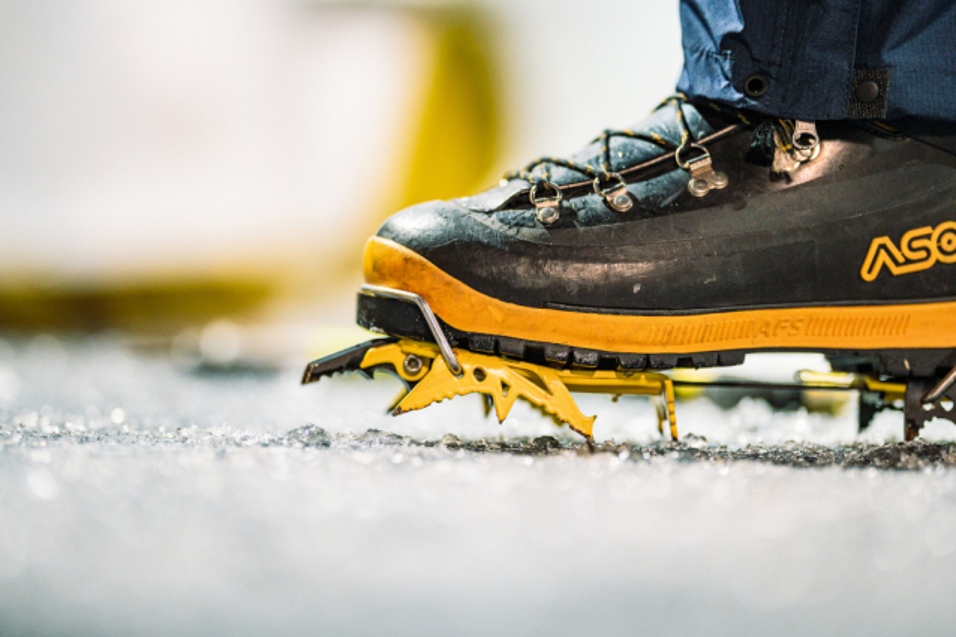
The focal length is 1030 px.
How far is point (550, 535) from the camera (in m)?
0.32
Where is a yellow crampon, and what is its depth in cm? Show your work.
Location: (513, 382)
Endpoints: (360, 364), (672, 403)
Apparent size = sqrt((672 - 360)^2 + (403 - 364)^2) = 314 px
Actual size: about 13.3 cm
Distance from the camera = focal length * actual size / apparent size = 1030 * 13.3 / 314 = 43.6 cm
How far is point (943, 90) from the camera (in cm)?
43.3
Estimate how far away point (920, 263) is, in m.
0.44
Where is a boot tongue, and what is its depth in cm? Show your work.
Location: (595, 159)
Endpoints: (466, 207), (703, 117)
Apparent size = sqrt((703 - 466)^2 + (207 - 117)^2) = 254 px
Actual size: about 11.3 cm
Distance from the camera = focal length * actual size / apparent size = 1030 * 11.3 / 254 = 45.8 cm
